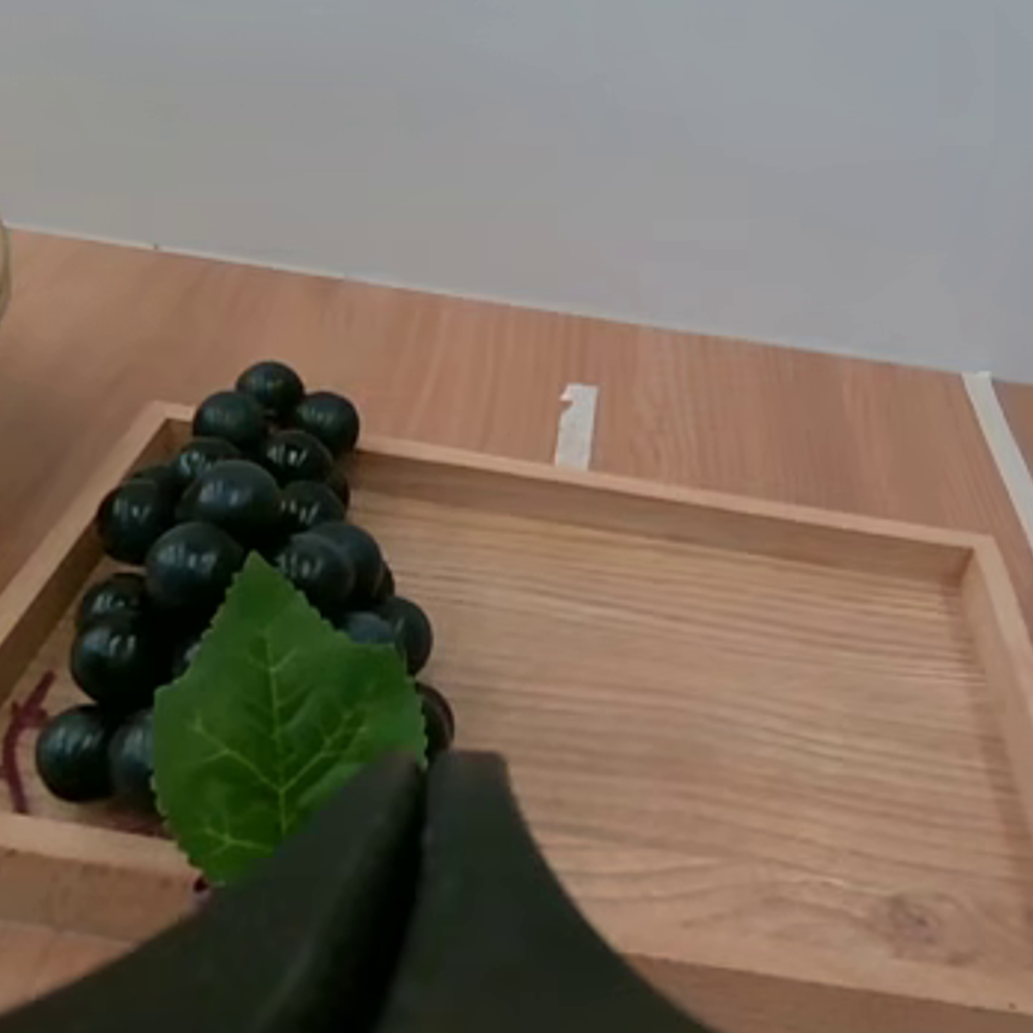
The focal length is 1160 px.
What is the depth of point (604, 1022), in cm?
6.4
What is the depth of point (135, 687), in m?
0.23
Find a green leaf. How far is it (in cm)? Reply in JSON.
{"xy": [280, 710], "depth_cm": 22.0}
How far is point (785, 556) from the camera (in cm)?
35.1
